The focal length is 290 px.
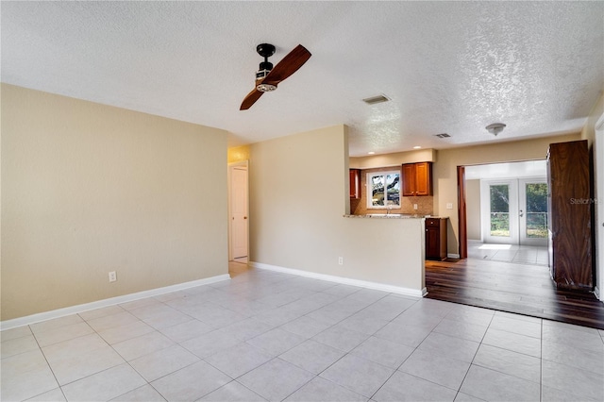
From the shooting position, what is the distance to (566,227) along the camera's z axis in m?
4.14

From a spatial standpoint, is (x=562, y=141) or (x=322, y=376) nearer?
(x=322, y=376)

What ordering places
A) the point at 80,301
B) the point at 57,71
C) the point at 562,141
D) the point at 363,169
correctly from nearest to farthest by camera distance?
the point at 57,71 < the point at 80,301 < the point at 562,141 < the point at 363,169

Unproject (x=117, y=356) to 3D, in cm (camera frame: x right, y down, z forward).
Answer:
(-151, 127, 239)

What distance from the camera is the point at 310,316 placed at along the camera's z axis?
321 cm

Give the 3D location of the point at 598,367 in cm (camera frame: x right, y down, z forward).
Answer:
(220, 124, 216)

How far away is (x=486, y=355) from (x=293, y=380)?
5.20ft

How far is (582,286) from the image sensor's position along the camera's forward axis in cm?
402

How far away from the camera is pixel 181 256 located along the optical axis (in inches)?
171

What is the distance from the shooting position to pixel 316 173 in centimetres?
494

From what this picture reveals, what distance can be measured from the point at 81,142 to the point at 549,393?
4910 millimetres

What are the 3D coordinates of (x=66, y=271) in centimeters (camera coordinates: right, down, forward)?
(-270, 81, 334)

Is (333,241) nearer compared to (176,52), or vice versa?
(176,52)

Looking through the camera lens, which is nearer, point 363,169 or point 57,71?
point 57,71

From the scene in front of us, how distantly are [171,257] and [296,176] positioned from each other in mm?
2403

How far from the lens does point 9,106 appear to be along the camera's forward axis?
3016 mm

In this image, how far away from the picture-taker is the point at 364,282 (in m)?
4.43

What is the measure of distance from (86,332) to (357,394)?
2653mm

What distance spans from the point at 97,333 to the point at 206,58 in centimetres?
279

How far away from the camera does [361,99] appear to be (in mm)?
3539

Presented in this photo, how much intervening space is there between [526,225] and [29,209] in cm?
1159

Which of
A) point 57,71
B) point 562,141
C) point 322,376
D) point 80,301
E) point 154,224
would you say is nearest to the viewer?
point 322,376

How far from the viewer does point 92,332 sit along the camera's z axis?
2.85m
